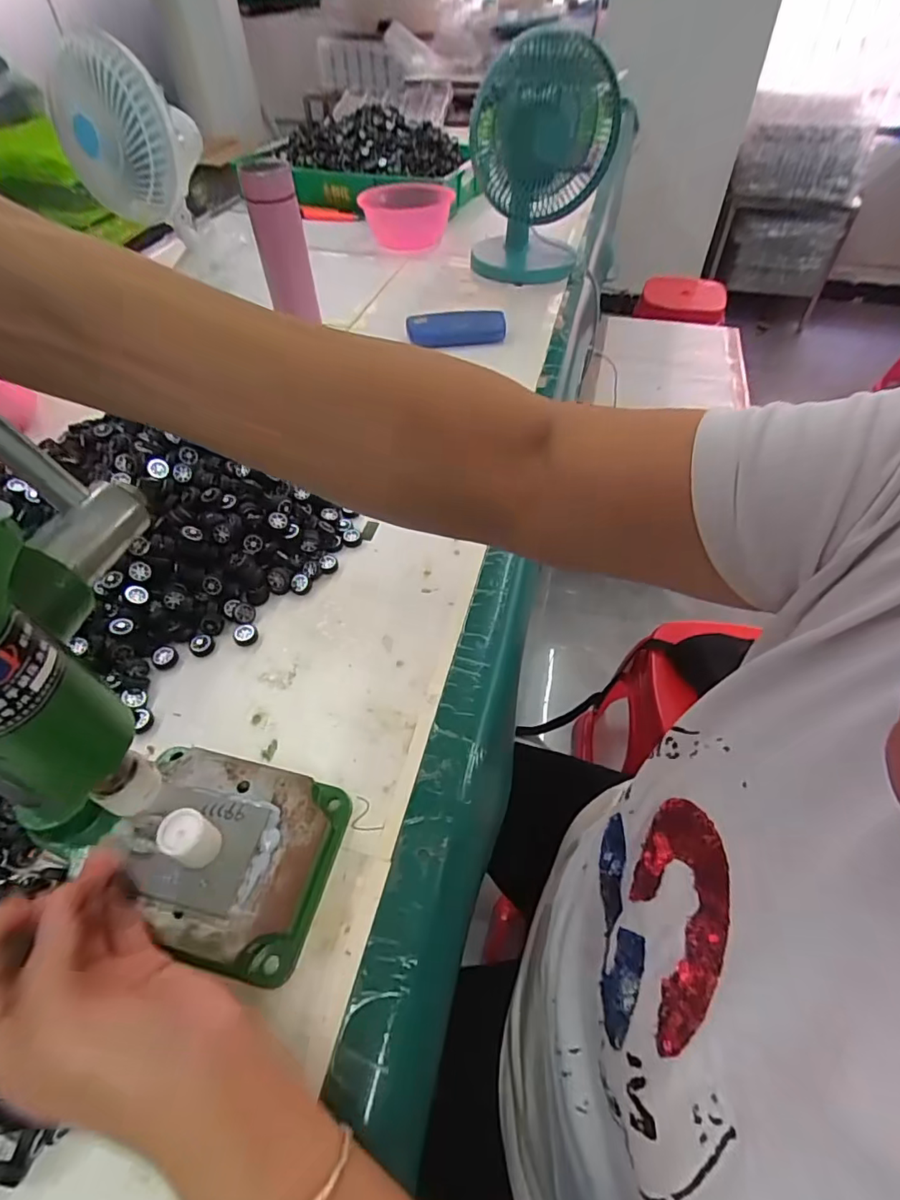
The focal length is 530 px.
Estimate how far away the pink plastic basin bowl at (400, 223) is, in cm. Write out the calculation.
Edges: (357, 199), (455, 199)
Real size ~ 20.2 cm
Size in the image = 455 - 357 = 98 px
Distance from the camera = focal length * real size / size in the image = 530 * 20.2 / 98 = 109.2 cm
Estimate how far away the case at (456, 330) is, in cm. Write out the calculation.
Edges: (406, 332), (506, 327)
Real size ~ 15.4 cm
Size in the image = sqrt((506 - 406)**2 + (332 - 327)**2) = 100 px
Distance from the camera = focal length * real size / size in the image = 530 * 15.4 / 100 = 81.6 cm
